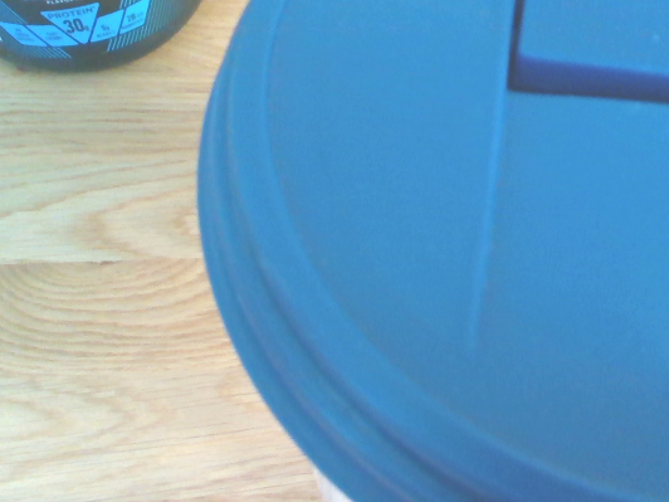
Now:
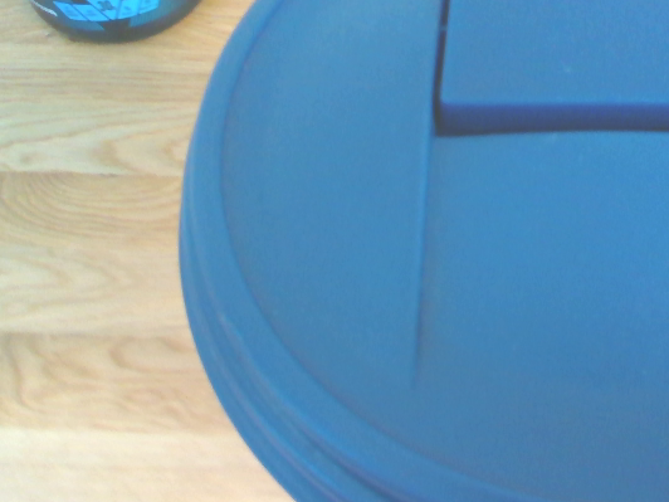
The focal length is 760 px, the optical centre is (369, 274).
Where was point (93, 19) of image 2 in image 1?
[56, 44]
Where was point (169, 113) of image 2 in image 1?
[172, 168]
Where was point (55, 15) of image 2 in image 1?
[0, 39]
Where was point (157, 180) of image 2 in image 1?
[170, 266]
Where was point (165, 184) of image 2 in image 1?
[182, 270]
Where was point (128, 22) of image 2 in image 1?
[106, 45]
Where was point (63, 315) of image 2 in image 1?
[63, 477]
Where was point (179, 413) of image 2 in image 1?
out of view
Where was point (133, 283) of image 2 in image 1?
[158, 420]
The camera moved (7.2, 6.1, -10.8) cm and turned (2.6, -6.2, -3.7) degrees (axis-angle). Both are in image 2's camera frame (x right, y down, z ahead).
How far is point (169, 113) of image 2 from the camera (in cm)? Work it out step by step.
Same point in image 1: (172, 168)
Lens distortion: small
Without the rotation = (172, 168) rotated by (-2.6, 6.2, 3.7) degrees = (264, 195)
Shift in x = 264 - 169 = 95 px
Pixels from centre = 264 - 369 = -105 px
Depth = (focal length * move right - pixels from centre * move ahead) / shift = (760 * 7.2 - (-105) * (-10.8)) / 95 = (5472 - 1134) / 95 = 4338 / 95 = 45.7 cm
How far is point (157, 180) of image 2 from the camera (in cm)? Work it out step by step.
Same point in image 1: (170, 266)
Lens distortion: small
Without the rotation = (170, 266) rotated by (-2.6, 6.2, 3.7) degrees = (256, 290)
Shift in y = 290 - 180 = 110 px
Pixels from centre = 290 - 274 = 16 px
Depth = (focal length * move down - pixels from centre * move ahead) / shift = (760 * 6.1 - 16 * (-10.8)) / 110 = (4636 - (-172.8)) / 110 = 4808.8 / 110 = 43.7 cm
